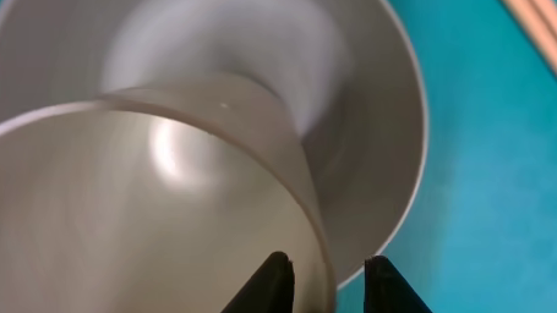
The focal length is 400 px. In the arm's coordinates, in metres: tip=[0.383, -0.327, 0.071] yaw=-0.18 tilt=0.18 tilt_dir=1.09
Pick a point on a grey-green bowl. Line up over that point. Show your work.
Grey-green bowl: at (96, 217)
Going straight down, the gripper lands at: (319, 169)
Error right in the picture: about -0.071 m
Error up in the picture: about -0.004 m
Picture right, in the arm's axes = (cos(yaw), sin(yaw)) = (cos(-0.18), sin(-0.18)) = (0.984, -0.179)
Picture up, in the arm's axes = (-sin(yaw), cos(yaw)) = (0.179, 0.984)
Move = error right * picture right + error up * picture up = -0.071 * (0.984, -0.179) + (-0.004) * (0.179, 0.984) = (-0.071, 0.009) m
Goal = tip + move = (0.383, -0.327) + (-0.071, 0.009) = (0.312, -0.318) m
Length of the move = sqrt((-0.071)^2 + 0.009^2) = 0.072 m
Already lined up (within 0.02 m)? 0.072 >= 0.02, so no
